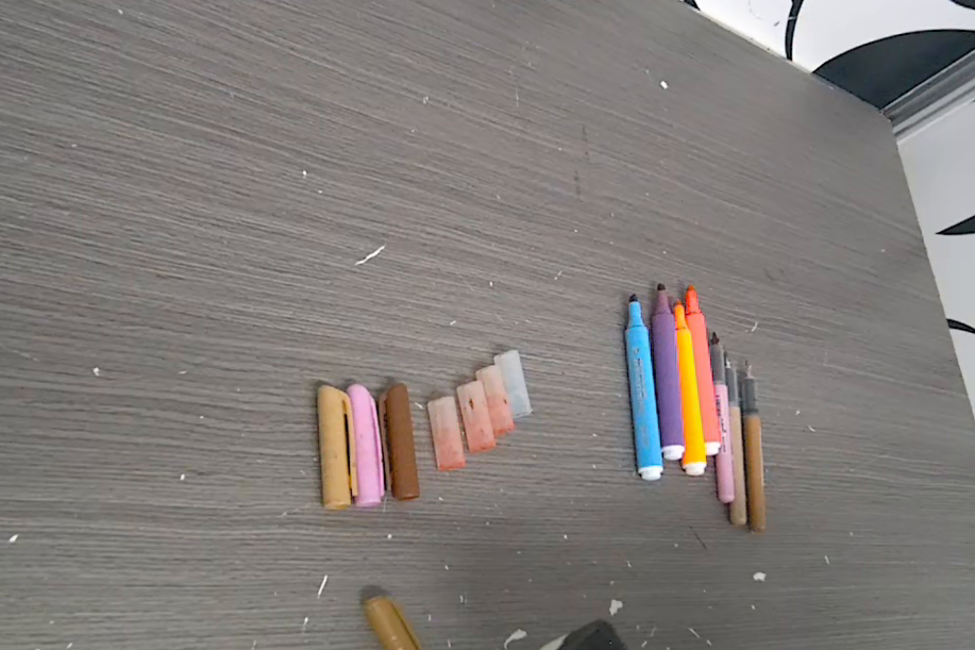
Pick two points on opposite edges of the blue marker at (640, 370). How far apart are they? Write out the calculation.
True span ≈ 12.3 cm
Opposite edges: (633, 295), (651, 480)
Apparent span = √((651 - 633)² + (480 - 295)²) = 186 px
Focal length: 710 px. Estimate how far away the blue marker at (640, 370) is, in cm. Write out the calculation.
Distance = focal length × true span / apparent span = 710 × 12.3 / 186 = 47.0 cm
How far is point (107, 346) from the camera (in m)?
0.326
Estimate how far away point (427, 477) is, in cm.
38.8
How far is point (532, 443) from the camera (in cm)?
43.1
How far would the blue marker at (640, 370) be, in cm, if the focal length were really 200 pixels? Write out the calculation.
Distance = focal length × true span / apparent span = 200 × 12.3 / 186 = 13.2 cm
